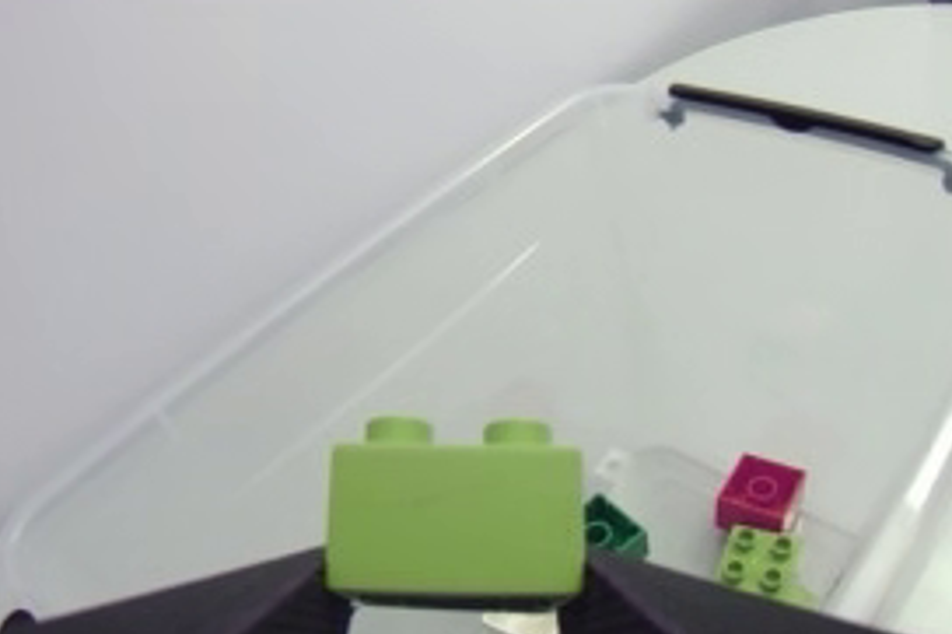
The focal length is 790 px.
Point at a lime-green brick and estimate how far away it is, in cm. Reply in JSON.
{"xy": [456, 513], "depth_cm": 9.3}
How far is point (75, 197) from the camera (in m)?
0.436
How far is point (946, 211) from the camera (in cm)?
21.6
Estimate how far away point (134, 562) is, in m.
0.220
